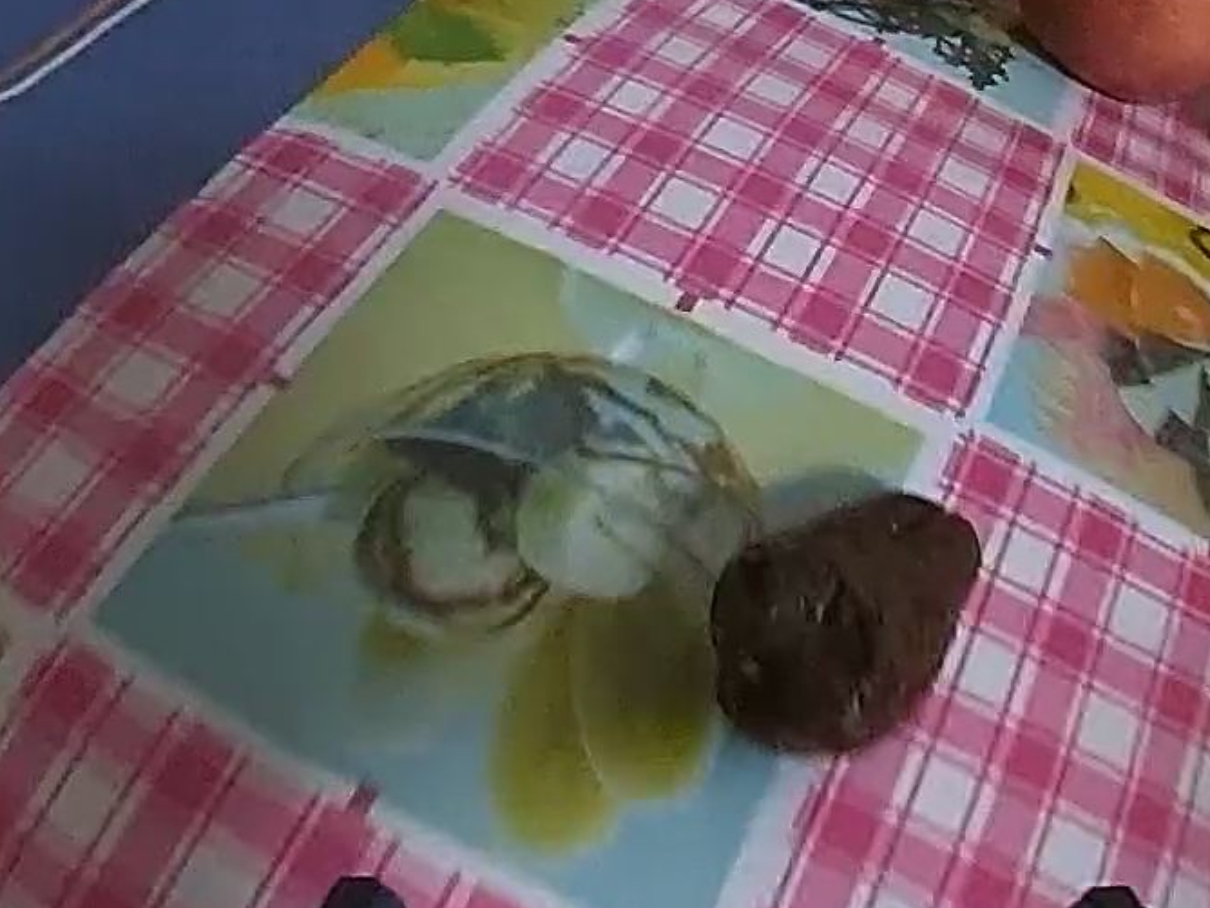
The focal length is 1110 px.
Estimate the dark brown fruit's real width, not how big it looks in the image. 3.8 cm.
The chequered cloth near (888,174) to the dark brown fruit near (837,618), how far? 14.4 cm.
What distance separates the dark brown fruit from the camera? 16.5 cm.
